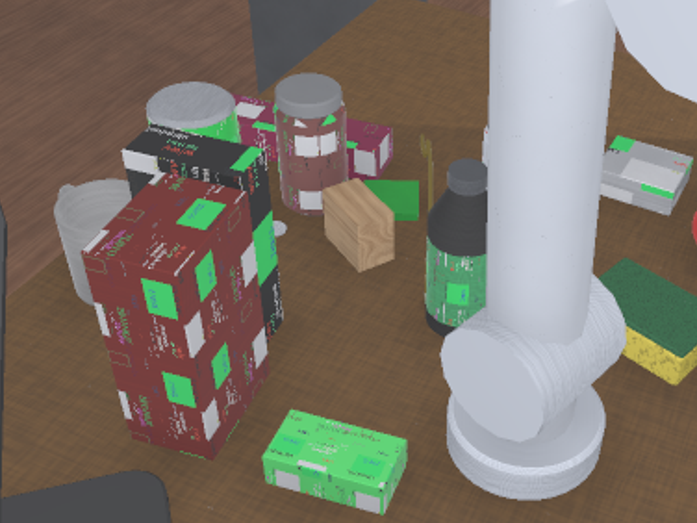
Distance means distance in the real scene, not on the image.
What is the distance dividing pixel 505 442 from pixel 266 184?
0.25 metres

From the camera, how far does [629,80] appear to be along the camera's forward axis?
1.13 m

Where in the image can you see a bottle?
[456,247]

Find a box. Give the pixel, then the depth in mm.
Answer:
(336, 460), 680 mm

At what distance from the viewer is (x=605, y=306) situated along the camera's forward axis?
642mm

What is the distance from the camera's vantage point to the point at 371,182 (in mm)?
967

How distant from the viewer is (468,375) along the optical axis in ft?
2.13

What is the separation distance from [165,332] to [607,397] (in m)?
0.34

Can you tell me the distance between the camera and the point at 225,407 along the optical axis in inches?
28.40

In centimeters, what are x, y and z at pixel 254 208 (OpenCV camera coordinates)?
(-6.5, -3.8, 73.2)

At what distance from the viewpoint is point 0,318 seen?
0.69 metres

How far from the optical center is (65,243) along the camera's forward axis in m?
0.82

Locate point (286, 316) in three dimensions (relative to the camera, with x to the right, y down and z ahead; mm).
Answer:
(-50, 45, 837)

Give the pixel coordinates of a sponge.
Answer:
(662,321)

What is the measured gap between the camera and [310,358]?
2.617ft
